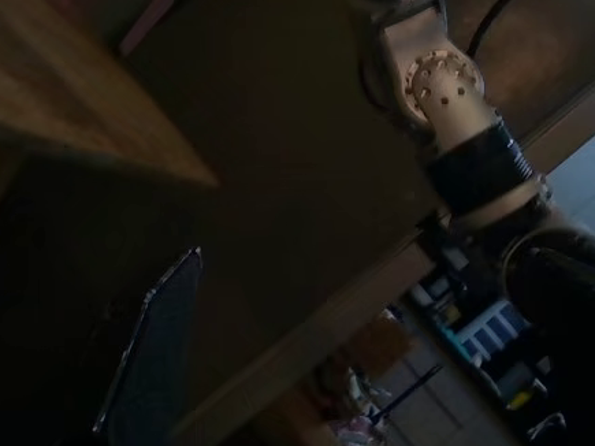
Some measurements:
the spot at (261, 379) distance from lens ... 76.6cm
camera proximity the spot at (361, 30) vs the spot at (136, 127) ... The spot at (361, 30)
farther object (the spot at (110, 119) | the spot at (543, 74)) ... The spot at (543, 74)
farther item, the spot at (63, 19) vs the spot at (69, 123) ... The spot at (63, 19)
measured distance the spot at (69, 123) to the spot at (136, 127) ... 13.5cm
the spot at (63, 19) / the spot at (361, 30) distance ... 31.7cm
